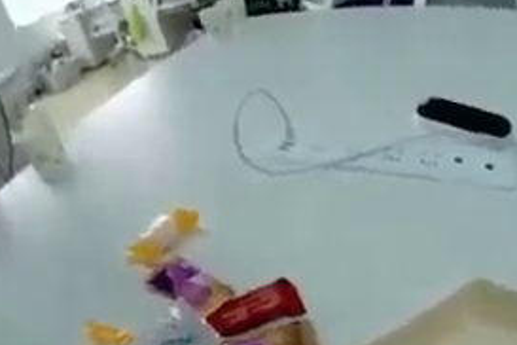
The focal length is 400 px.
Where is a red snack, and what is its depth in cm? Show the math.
Pixel: (273, 302)
Endpoints: (210, 321), (298, 294)
Span in pixels = √((298 - 210)² + (321 - 294)²) = 92 px
Physical span ≈ 7.0 cm
Depth = focal length · physical span / span in pixels = 400 · 7.0 / 92 = 30.4 cm
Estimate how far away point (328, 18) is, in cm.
86.3
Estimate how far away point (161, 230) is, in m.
0.383
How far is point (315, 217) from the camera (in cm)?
36.8
